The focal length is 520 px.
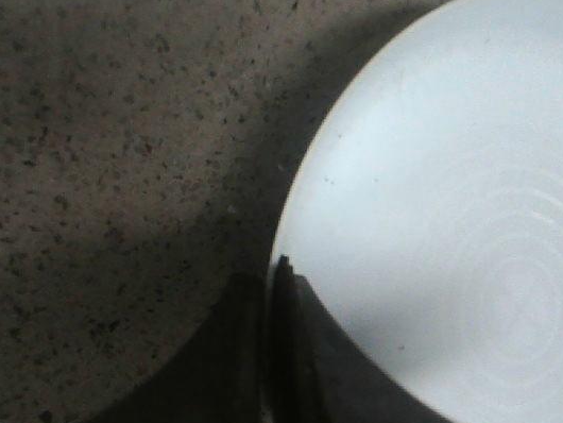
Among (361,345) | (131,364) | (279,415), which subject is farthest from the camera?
(361,345)

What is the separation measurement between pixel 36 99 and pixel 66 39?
0.018 metres

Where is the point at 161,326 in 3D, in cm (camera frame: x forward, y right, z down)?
(14.2, -3.2, 3.1)

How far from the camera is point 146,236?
0.142 metres

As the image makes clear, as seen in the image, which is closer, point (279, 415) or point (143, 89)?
point (279, 415)

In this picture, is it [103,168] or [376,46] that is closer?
[103,168]

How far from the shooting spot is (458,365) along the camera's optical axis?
6.75 inches

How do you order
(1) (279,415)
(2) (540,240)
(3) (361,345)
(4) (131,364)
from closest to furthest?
1. (1) (279,415)
2. (4) (131,364)
3. (3) (361,345)
4. (2) (540,240)

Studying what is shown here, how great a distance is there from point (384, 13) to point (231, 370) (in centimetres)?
13.9

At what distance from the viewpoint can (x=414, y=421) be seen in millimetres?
68

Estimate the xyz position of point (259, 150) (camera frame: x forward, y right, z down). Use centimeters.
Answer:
(15.6, -0.7, -1.8)

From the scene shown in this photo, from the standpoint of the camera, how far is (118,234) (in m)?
0.139

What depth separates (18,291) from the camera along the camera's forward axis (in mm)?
128

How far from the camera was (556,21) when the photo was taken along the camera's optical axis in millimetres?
171

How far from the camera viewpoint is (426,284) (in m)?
0.166

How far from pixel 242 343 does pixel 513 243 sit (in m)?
0.123

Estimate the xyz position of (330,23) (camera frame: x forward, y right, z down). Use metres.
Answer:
(0.167, 0.016, -0.061)

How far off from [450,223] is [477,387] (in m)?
0.055

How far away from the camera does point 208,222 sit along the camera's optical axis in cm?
14.9

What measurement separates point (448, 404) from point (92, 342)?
0.365 ft

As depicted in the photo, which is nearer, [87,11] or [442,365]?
[87,11]

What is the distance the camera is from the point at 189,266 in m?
0.146

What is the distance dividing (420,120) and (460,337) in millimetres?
71
